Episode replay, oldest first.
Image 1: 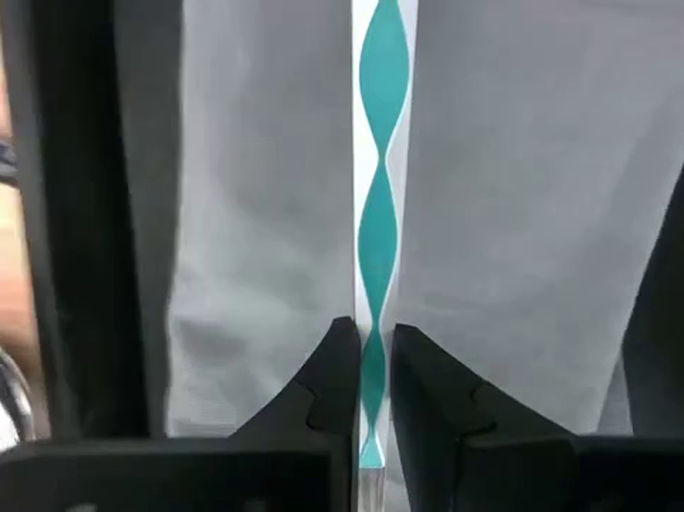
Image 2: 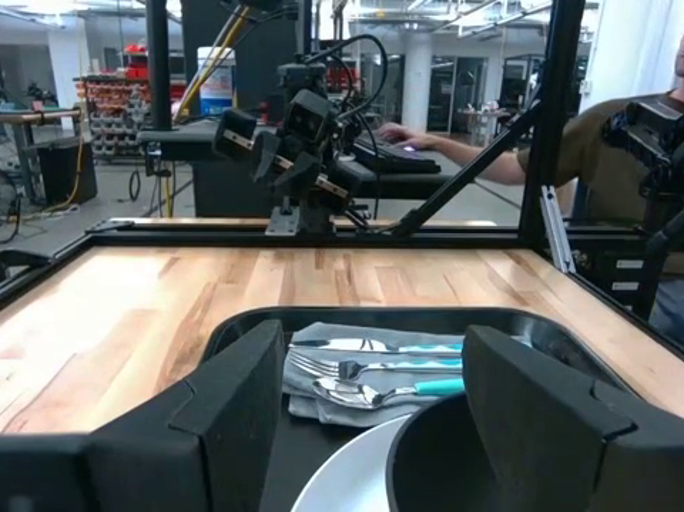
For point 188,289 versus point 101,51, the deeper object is point 101,51.
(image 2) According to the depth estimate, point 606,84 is 360 cm from the camera.
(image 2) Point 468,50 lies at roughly 469 cm from the camera.
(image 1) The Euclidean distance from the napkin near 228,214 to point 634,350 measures 13 cm.
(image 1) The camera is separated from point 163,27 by 14 cm.
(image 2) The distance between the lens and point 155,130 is 120 cm.
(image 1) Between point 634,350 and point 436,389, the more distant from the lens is point 634,350.
